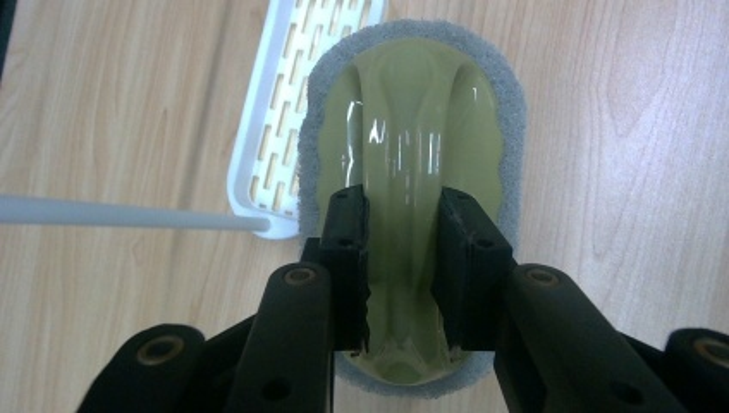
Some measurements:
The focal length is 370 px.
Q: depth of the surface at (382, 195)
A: around 3.9in
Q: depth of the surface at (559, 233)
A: around 7.2in
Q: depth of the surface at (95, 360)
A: around 10.8in
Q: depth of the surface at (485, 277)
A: around 3.0in
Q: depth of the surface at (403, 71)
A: around 4.0in
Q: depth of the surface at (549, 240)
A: around 7.3in
